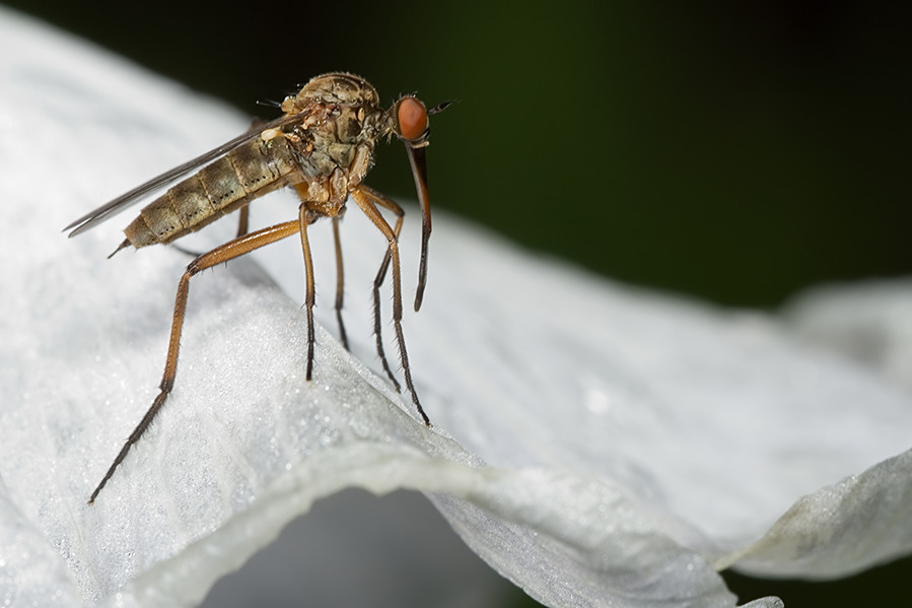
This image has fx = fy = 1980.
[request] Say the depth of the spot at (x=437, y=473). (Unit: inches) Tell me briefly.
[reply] Maybe 1.4 inches.
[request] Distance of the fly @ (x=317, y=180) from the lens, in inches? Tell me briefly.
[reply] Depth: 2.0 inches.
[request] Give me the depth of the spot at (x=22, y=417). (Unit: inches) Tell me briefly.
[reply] Depth: 1.7 inches.
